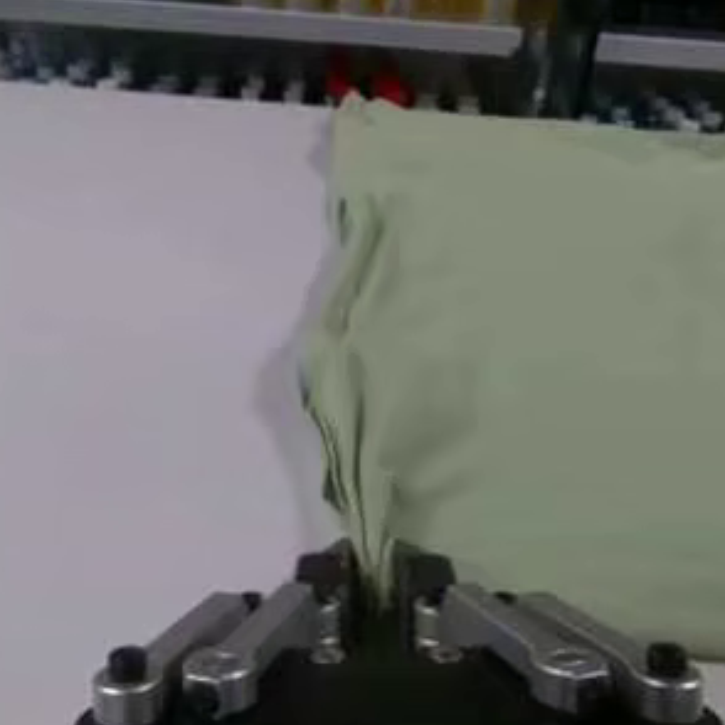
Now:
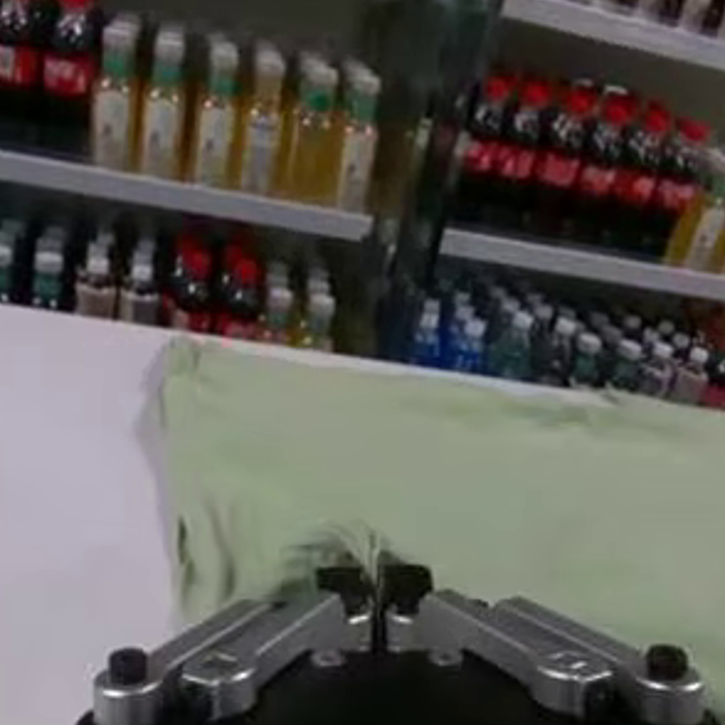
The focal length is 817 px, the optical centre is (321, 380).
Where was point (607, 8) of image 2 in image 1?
out of view
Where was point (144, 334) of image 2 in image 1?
[310, 115]
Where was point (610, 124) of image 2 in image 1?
out of view
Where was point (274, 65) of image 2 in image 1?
out of view
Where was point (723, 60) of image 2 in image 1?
out of view
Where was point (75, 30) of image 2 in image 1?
out of view
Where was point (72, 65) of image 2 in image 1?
out of view
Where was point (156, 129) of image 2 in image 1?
out of view
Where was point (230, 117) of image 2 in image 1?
out of view
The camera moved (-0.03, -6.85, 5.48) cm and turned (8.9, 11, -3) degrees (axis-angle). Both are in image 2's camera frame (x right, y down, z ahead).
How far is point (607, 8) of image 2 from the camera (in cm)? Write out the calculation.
Same point in image 1: out of view, so can't triangulate
Depth by eye ≈ 127.6 cm
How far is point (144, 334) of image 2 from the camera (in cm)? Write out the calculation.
Same point in image 1: (310, 115)
Lens distortion: small
Without the rotation = (310, 115) rotated by (-8.9, -11, 3) degrees = (164, 242)
Shift in y = 242 - 334 = -92 px
Pixels from centre = 242 - 380 = -138 px
Depth = (focal length × move down - pixels from centre × move ahead) / shift = (817 × (-6.85) - (-138) × 5.48) / (-92) = (-5596.45 - (-756.24)) / (-92) = -4840.21 / (-92) = 52.6 cm
